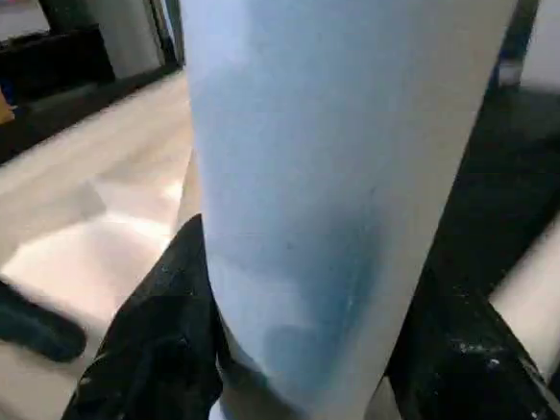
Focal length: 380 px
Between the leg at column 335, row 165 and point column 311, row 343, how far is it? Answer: Roughly 34 millimetres.
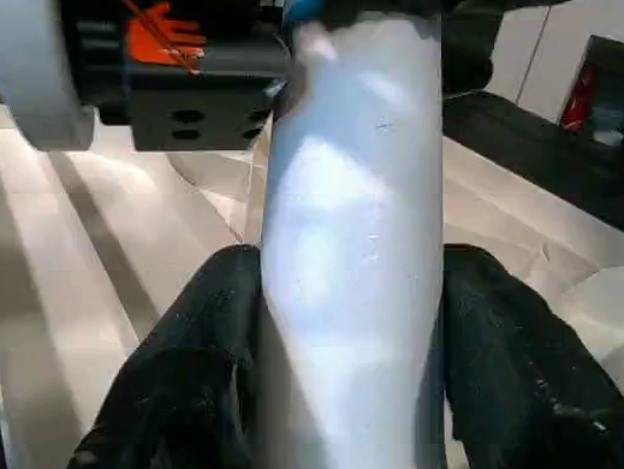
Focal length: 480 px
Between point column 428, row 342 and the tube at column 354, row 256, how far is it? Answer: Roughly 21 millimetres.
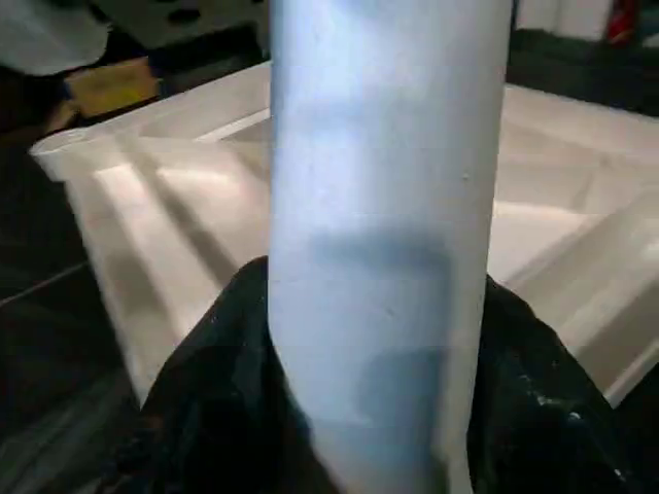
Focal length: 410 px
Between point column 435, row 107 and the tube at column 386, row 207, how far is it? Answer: Roughly 17 millimetres.
